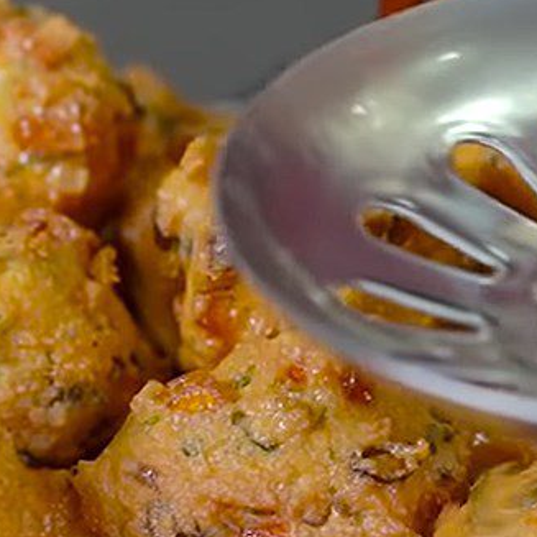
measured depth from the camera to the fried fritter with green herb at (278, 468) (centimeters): 43.7
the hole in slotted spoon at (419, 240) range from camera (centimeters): 43.9
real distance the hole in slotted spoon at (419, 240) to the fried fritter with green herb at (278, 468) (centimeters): 3.7
